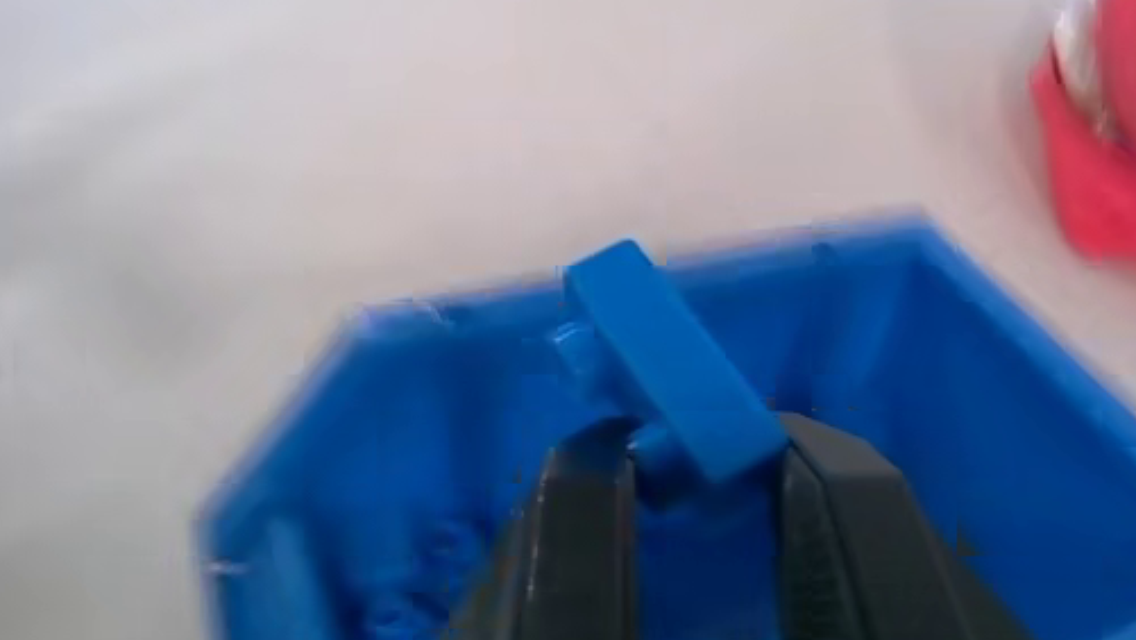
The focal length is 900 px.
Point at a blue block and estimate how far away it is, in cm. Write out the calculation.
Location: (633, 346)
Endpoints: (617, 405), (709, 335)
Size in pixels = √((709 − 617)² + (405 − 335)²) = 116 px
Actual size ≈ 1.3 cm
Distance = focal length × actual size ÷ size in pixels = 900 × 1.3 ÷ 116 = 10.1 cm
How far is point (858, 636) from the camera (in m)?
0.063
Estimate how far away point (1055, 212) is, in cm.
44.6
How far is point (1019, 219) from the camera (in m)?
0.441
